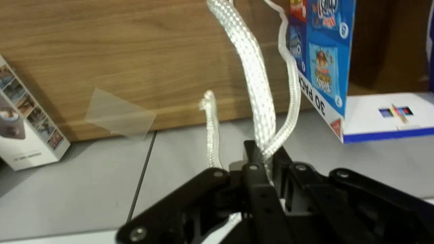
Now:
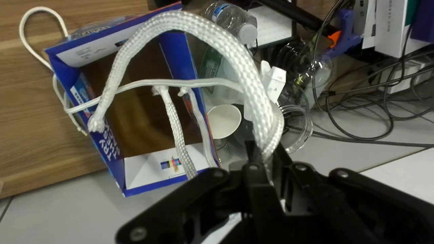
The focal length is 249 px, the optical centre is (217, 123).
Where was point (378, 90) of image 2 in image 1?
out of view
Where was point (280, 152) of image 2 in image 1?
on the gripper
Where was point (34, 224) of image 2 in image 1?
[184, 161]
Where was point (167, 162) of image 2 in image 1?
[388, 110]
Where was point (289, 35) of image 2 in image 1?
out of view
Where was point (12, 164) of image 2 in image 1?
[168, 96]
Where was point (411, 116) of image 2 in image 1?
out of view
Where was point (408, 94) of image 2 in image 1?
out of view
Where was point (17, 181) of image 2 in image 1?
[168, 115]
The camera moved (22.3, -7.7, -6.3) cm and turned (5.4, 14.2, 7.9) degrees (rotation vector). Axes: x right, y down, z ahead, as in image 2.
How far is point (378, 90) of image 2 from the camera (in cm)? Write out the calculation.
In image 1: out of view, so can't triangulate
Depth by eye ≈ 74.4 cm
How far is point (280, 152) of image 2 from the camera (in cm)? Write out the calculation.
In image 1: it moves with the camera, so can't triangulate
Depth by eye ≈ 14.9 cm
